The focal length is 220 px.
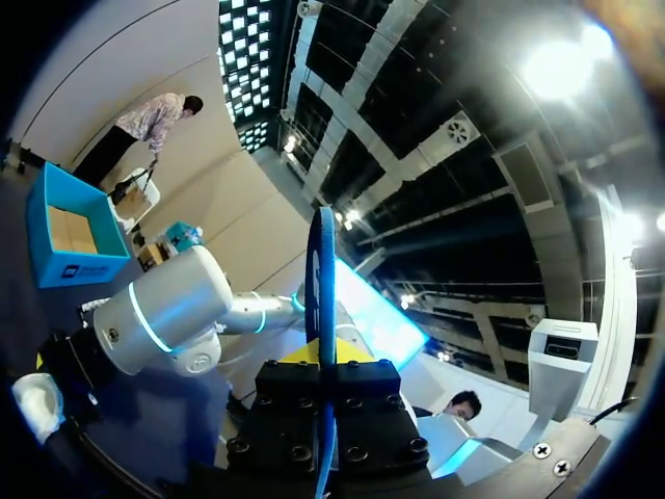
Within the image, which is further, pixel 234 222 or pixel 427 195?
pixel 427 195

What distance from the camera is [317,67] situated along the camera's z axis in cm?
427.8

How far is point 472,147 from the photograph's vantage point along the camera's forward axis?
10.957ft

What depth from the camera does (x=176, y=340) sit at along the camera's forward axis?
190 millimetres

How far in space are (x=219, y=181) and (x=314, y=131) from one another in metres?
5.010

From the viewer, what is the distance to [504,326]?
4.680m

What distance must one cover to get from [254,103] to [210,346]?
7.364 m

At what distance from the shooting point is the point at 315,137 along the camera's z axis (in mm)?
6365

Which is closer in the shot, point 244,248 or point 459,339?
point 244,248

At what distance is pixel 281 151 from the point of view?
8073 millimetres

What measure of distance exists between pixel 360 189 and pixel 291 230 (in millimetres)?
4822

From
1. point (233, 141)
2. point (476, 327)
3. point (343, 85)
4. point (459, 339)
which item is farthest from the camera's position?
point (459, 339)

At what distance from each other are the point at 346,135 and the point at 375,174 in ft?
4.564

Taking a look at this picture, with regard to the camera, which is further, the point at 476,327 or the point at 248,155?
the point at 476,327

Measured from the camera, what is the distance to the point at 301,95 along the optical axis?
5445 mm

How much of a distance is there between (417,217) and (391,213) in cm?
90.8

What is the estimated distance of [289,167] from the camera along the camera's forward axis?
823.7 cm

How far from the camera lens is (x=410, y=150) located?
4.387 metres

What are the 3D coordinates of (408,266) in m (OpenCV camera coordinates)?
(2.599, 0.407, 7.009)

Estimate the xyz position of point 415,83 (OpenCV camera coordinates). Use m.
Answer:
(1.685, -3.413, 3.171)

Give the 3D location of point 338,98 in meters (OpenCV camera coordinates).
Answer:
(0.194, -4.096, 4.718)

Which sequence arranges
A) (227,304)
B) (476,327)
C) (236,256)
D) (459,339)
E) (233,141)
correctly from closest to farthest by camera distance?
(227,304)
(236,256)
(233,141)
(476,327)
(459,339)

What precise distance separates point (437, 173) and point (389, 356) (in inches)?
176.18
